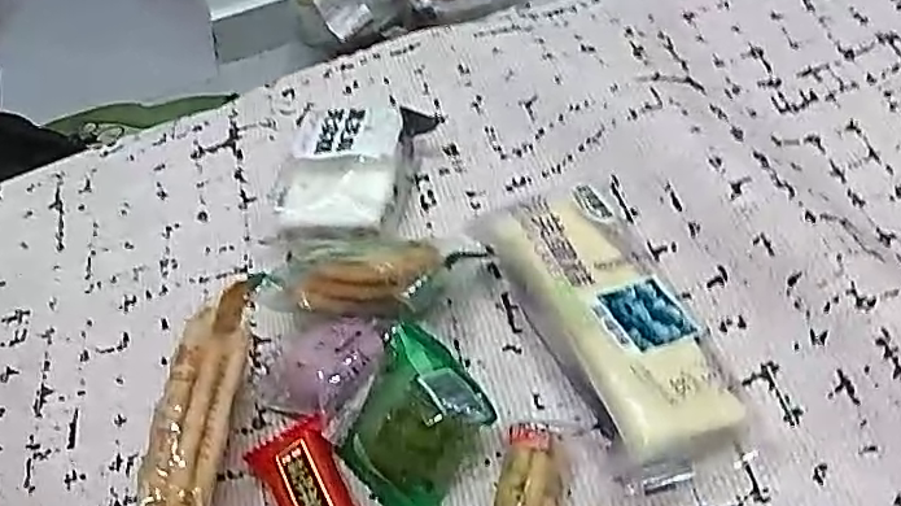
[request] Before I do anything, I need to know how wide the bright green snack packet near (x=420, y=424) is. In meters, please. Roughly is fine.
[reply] 0.04m
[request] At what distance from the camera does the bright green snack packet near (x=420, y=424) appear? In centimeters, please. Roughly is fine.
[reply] 30cm
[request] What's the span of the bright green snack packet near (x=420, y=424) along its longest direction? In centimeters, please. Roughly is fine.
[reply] 5cm
